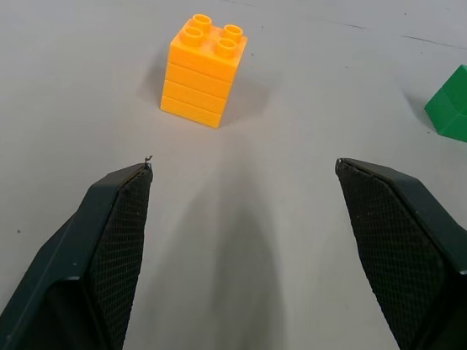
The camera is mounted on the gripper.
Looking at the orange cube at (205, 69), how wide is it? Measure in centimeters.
Around 3.3 cm

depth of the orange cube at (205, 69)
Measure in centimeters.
Around 15.3 cm

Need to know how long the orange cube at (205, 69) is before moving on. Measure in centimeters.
Around 4.9 cm

